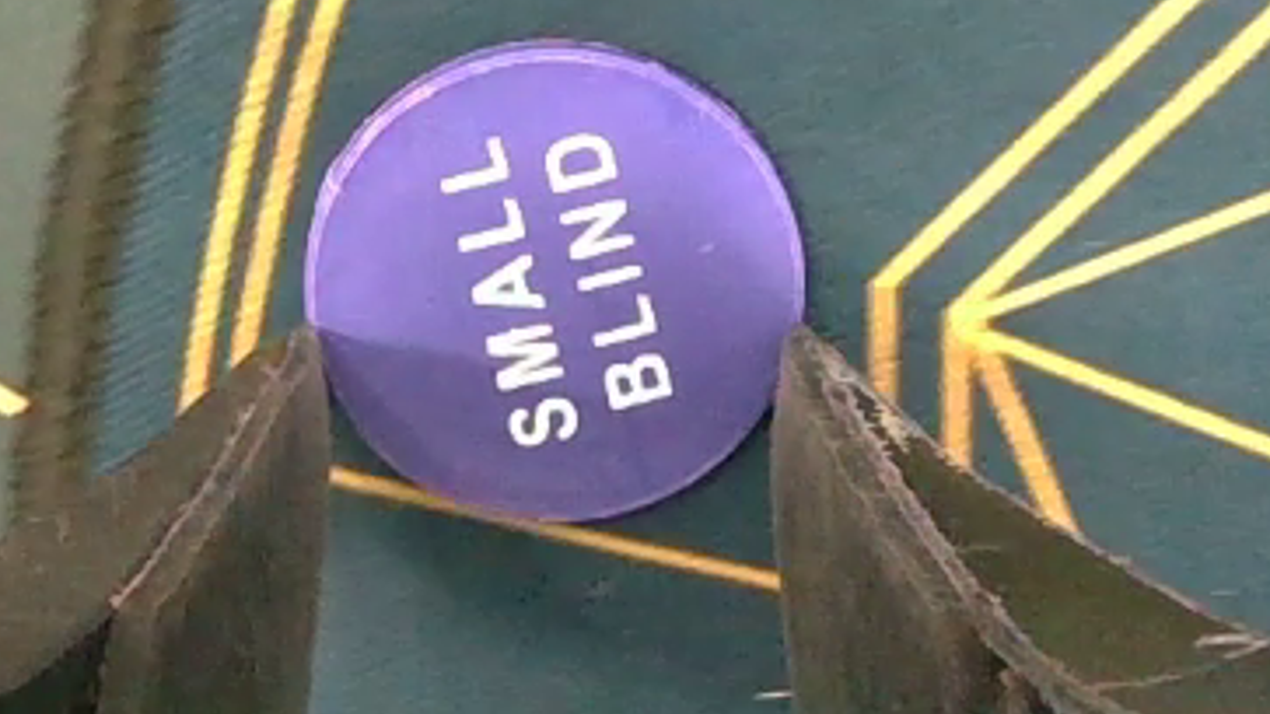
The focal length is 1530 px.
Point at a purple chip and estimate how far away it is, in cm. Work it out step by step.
Location: (554, 274)
Endpoints: (309, 281), (802, 281)
Apparent size = 802 - 309 = 493 px
Physical size ≈ 4.8 cm
Distance = focal length × physical size / apparent size = 1530 × 4.8 / 493 = 14.9 cm
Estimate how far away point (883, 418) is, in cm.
11.7
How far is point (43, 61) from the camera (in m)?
0.16
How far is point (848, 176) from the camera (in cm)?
14.6
